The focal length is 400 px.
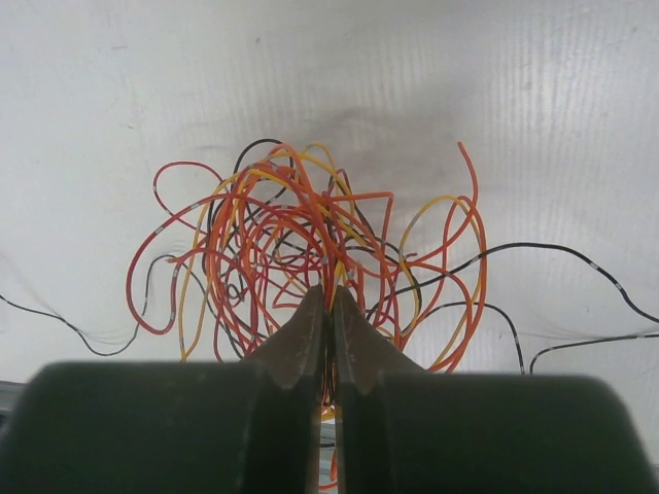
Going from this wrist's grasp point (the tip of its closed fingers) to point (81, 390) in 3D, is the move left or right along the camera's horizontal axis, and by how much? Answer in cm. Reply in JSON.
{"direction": "left", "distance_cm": 1.9}

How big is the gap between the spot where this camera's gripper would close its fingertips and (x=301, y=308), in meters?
0.03

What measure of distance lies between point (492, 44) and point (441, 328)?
159mm

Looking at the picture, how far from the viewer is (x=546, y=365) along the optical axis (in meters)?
0.24

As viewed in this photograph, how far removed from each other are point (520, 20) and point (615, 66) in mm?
46

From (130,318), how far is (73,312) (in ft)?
0.18

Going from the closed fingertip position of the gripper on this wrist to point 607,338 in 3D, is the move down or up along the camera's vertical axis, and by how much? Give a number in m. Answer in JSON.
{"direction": "down", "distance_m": 0.031}

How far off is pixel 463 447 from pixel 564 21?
203 millimetres

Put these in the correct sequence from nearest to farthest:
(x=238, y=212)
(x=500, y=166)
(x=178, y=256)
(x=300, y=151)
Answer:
(x=238, y=212)
(x=500, y=166)
(x=300, y=151)
(x=178, y=256)

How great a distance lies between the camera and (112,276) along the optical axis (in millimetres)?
303

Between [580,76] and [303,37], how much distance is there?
0.13 meters

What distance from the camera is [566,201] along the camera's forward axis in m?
0.20

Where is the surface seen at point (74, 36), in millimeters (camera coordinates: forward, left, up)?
(236, 155, 127)

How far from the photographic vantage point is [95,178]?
271 millimetres

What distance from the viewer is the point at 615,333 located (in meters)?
0.22

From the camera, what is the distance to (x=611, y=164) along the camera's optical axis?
0.611 feet

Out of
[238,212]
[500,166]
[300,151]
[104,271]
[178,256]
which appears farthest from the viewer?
[104,271]

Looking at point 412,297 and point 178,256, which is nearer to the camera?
point 412,297

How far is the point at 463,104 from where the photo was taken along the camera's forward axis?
0.19 m

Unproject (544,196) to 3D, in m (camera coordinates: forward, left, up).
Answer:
(0.199, -0.104, 0.027)

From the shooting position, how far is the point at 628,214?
7.56 inches

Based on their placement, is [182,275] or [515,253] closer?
[515,253]

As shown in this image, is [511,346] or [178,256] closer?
[511,346]

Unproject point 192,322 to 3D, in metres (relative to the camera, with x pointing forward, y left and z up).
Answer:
(0.303, 0.108, -0.055)

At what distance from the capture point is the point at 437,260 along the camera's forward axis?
229 millimetres

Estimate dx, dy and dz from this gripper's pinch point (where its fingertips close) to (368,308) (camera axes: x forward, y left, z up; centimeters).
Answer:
(9.4, -2.2, -1.8)

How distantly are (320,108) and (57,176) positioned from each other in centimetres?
20.0
